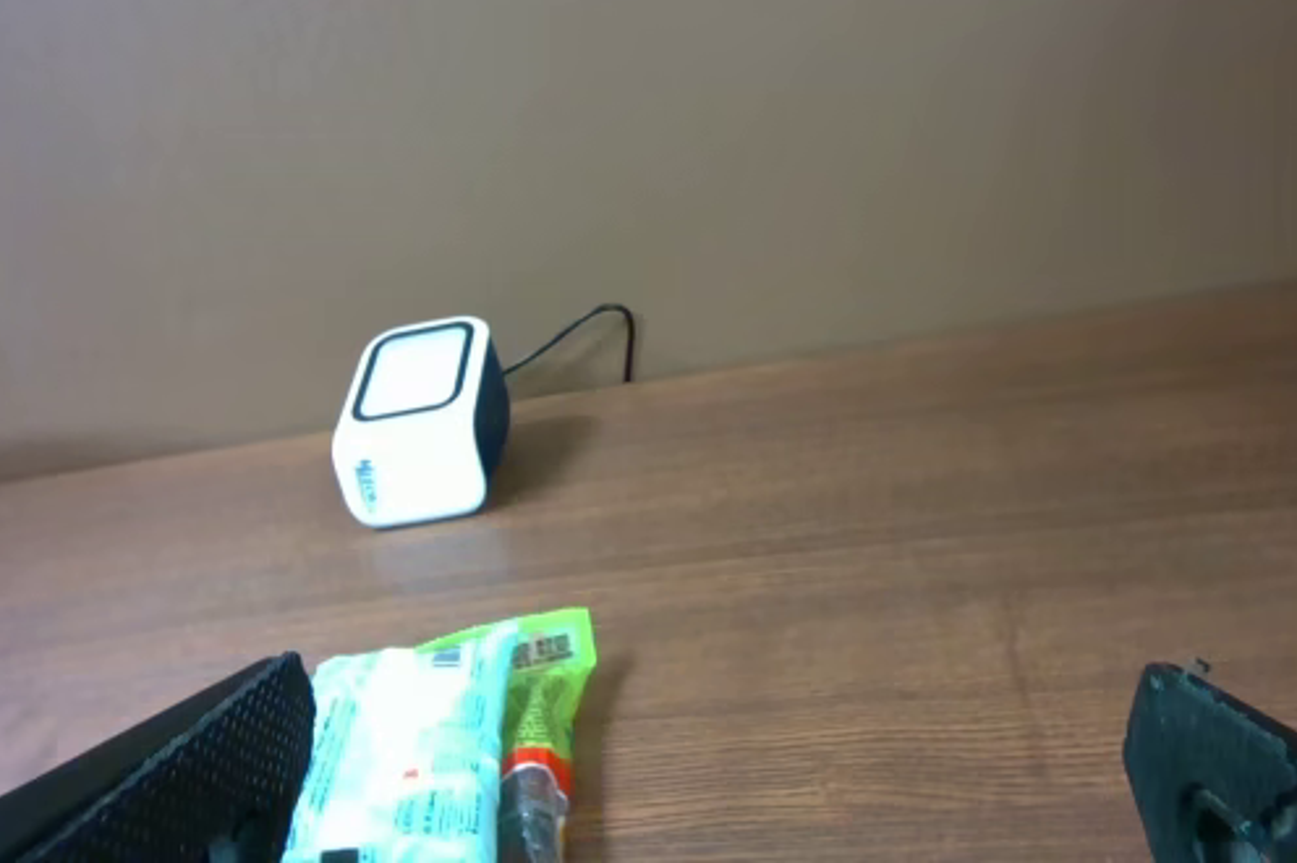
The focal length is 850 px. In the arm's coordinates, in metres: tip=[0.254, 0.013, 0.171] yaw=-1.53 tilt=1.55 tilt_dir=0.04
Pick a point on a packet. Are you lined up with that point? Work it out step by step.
Packet: at (555, 655)
Going straight down, the gripper lands: below the image
Offset right in the image ≈ -0.099 m
Offset up in the image ≈ 0.195 m
Image right, in the arm's axes = (cos(yaw), sin(yaw)) = (cos(-1.53), sin(-1.53)) = (0.041, -0.999)
Image up, in the arm's axes = (-sin(yaw), cos(yaw)) = (0.999, 0.041)
Move = offset right × image right + offset up × image up = -0.099 × (0.041, -0.999) + 0.195 × (0.999, 0.041) = (0.191, 0.107) m
New position = tip + move = (0.254, 0.013) + (0.191, 0.107) = (0.445, 0.120) m
Distance to move = √(0.191² + 0.107²) = 0.219 m
Lined up (within 0.02 m)? 0.219 ≥ 0.02, so no
